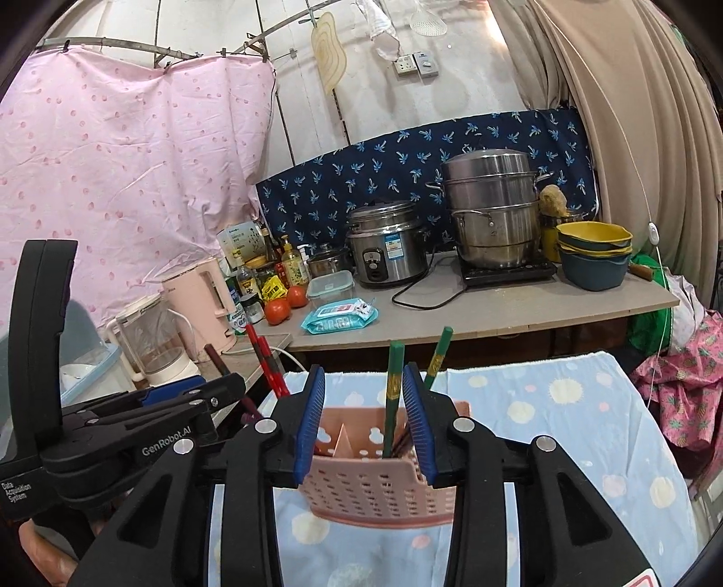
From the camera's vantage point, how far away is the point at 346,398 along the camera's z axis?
18.81 inches

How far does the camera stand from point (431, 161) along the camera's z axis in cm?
94.5

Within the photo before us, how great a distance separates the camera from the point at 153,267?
683mm

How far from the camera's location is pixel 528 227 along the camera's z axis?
0.649 meters

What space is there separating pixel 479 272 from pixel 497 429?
0.493 metres

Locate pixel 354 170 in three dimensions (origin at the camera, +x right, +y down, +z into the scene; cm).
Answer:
(-3.5, -53.4, 103.8)

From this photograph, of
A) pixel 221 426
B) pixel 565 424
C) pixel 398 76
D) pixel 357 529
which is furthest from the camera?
pixel 398 76

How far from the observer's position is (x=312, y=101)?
1.037m

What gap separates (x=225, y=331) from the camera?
69.0 cm

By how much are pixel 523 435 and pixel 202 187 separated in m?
1.202

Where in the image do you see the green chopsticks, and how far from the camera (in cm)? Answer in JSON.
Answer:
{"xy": [392, 398], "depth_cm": 16.7}

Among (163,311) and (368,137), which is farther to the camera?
(368,137)

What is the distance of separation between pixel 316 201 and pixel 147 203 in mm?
703

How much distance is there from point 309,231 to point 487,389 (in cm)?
104.2

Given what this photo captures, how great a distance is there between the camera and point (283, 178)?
1126 millimetres

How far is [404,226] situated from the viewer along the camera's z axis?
83.9 cm

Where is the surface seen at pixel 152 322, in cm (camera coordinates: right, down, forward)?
(-59.5, 5.2, 62.7)
